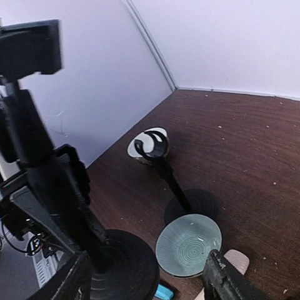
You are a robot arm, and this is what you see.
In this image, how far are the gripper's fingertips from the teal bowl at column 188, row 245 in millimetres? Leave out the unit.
283
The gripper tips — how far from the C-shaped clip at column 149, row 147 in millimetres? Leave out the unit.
221
